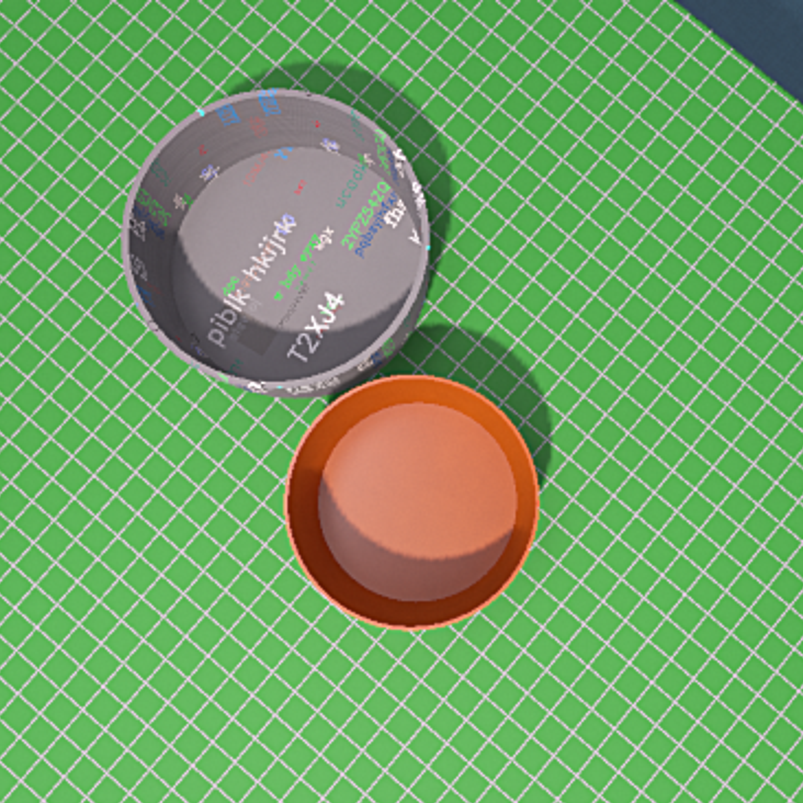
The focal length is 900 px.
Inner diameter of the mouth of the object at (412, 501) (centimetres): 9.0
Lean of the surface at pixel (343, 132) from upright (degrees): 2
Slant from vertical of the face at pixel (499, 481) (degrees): 89
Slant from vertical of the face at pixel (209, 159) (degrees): 3
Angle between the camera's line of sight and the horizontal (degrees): 83
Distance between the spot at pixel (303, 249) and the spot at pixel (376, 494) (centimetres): 10.7
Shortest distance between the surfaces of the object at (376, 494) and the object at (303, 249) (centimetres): 0.7
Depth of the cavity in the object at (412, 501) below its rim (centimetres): 4.3
